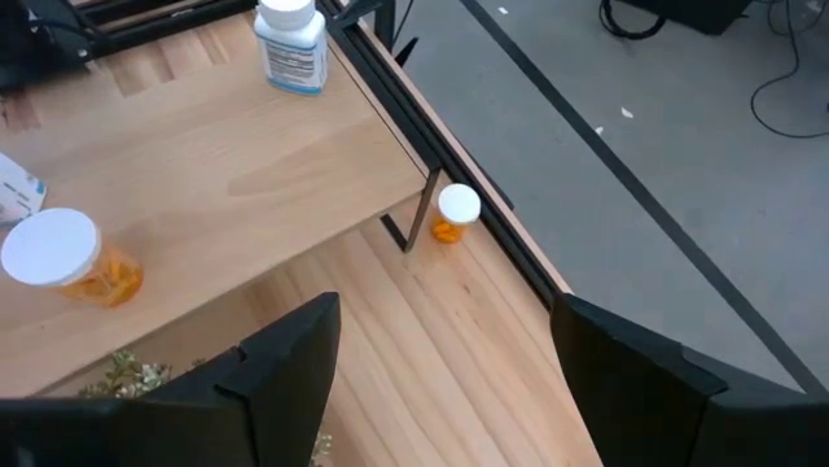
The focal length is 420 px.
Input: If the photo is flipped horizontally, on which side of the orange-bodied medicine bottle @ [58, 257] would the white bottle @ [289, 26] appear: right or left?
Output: Left.
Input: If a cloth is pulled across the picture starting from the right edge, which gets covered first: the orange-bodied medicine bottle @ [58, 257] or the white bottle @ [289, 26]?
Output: The white bottle.
